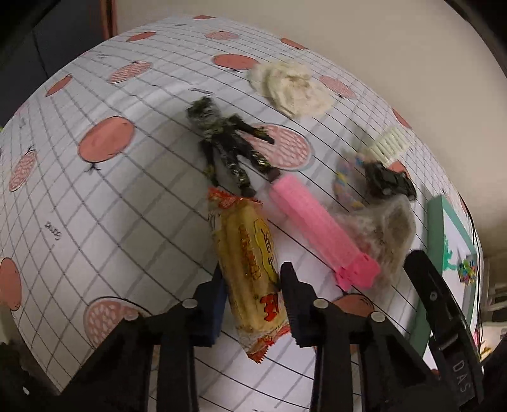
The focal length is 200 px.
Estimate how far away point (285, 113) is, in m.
0.19
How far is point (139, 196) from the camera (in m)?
0.14
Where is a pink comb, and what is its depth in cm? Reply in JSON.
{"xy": [352, 266], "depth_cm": 12.5}
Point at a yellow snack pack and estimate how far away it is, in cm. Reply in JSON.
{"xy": [241, 236], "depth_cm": 10.4}
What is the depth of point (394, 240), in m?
0.14
